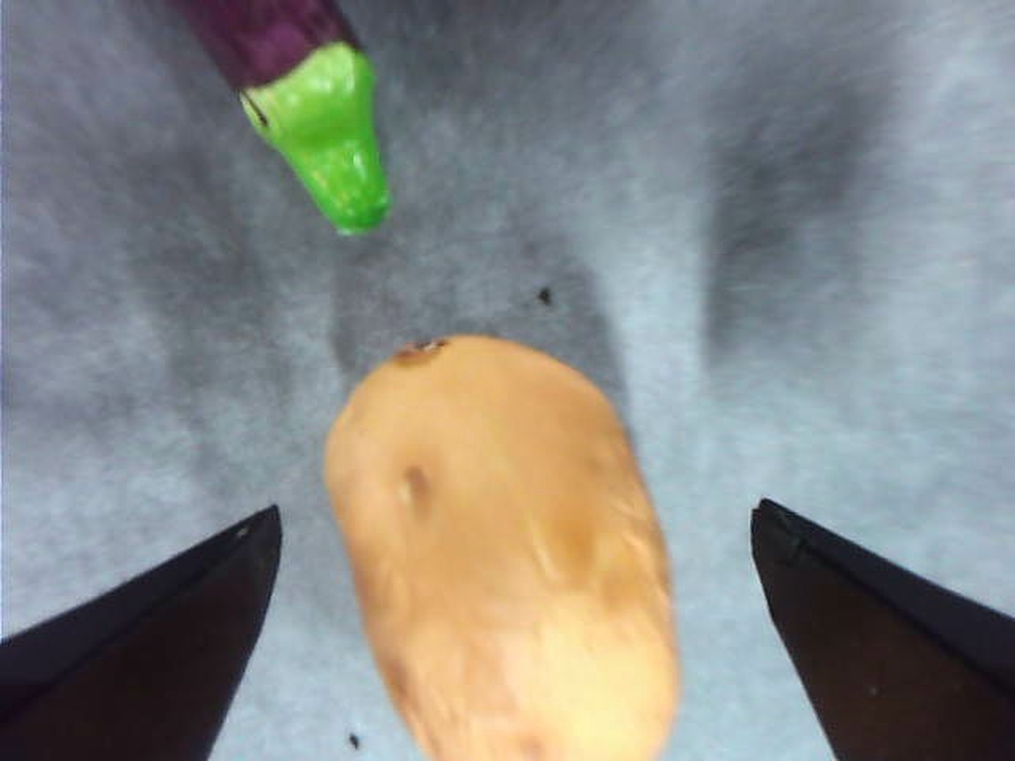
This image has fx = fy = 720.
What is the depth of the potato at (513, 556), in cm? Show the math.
Physical size ≈ 5.3 cm
Edge pixels: (359, 598), (656, 518)
Size in pixels = √((656 - 359)² + (598 - 518)²) = 308 px
Distance from the camera = focal length · physical size / size in pixels = 720 · 5.3 / 308 = 12.4 cm
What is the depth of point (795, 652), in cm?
11.8
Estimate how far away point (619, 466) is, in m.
0.123
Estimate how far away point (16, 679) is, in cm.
7.4
